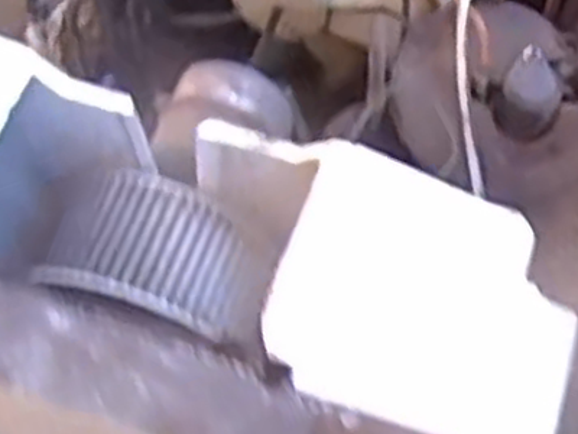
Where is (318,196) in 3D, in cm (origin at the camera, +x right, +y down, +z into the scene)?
(1.7, -1.2, 59.1)

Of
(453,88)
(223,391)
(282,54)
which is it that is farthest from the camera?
(282,54)

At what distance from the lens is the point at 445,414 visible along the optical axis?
0.524 m

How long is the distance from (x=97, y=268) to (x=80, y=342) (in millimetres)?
110

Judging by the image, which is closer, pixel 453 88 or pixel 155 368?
pixel 155 368

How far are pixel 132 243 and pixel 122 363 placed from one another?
0.443 ft

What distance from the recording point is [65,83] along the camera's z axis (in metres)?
0.646

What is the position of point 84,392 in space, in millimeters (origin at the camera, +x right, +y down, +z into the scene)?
(-108, 93, 530)

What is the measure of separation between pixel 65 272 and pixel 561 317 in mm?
304

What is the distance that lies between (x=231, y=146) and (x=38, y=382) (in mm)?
196

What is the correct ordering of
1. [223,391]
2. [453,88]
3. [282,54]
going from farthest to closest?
[282,54], [453,88], [223,391]

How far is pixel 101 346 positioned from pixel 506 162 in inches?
11.12

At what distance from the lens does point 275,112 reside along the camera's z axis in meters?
0.757

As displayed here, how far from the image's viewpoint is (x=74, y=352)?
1.766ft

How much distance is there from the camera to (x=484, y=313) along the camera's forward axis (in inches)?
21.80

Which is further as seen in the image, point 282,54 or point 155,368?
point 282,54

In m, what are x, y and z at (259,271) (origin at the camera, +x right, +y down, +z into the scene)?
(-0.020, 0.037, 0.678)

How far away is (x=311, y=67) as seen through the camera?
3.071 feet

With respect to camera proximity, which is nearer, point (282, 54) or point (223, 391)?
point (223, 391)

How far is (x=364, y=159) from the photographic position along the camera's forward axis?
23.52 inches

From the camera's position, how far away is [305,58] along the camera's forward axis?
935 mm

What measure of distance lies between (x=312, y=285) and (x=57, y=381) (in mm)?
149

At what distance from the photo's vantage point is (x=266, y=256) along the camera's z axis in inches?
27.25
